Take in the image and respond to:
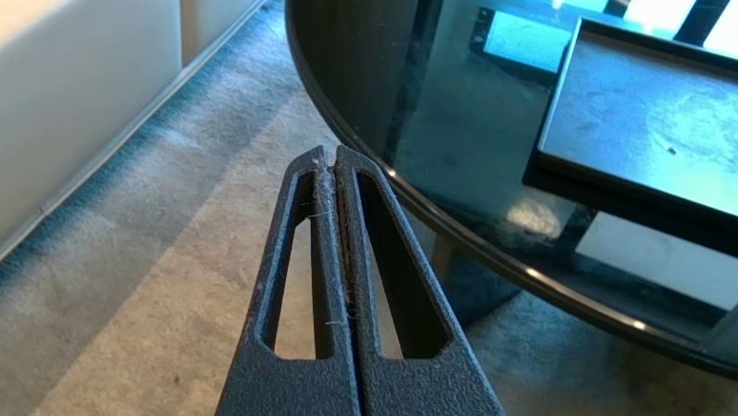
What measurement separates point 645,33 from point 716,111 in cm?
11.6

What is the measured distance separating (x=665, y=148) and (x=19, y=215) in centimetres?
75.2

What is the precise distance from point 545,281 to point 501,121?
18.1 cm

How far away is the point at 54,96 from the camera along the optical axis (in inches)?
29.80

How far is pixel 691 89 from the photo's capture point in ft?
2.151

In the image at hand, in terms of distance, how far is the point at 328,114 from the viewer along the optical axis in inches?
22.74

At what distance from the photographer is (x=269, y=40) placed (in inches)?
54.34

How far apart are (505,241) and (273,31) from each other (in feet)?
3.452

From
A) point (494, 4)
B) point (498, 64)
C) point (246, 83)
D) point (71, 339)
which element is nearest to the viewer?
point (498, 64)

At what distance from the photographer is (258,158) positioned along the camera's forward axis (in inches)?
44.89

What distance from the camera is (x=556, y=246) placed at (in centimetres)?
50.2

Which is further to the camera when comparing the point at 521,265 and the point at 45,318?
the point at 45,318

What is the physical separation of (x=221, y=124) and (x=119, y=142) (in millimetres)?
267

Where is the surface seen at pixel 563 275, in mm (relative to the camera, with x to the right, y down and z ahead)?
(140, 50, 483)

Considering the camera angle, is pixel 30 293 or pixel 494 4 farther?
pixel 30 293

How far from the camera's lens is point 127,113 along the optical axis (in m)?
0.943

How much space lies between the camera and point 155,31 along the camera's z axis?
92.9 centimetres

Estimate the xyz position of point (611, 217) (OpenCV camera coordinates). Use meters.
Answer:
(0.191, 0.008, 0.531)

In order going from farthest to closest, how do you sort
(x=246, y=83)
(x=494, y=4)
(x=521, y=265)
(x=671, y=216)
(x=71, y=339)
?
(x=246, y=83) → (x=71, y=339) → (x=494, y=4) → (x=671, y=216) → (x=521, y=265)

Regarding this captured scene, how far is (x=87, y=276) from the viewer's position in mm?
923

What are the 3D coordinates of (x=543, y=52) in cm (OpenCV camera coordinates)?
(18.1, -16.4, 68.8)

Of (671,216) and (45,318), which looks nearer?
(671,216)

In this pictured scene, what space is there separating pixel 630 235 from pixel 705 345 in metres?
0.097
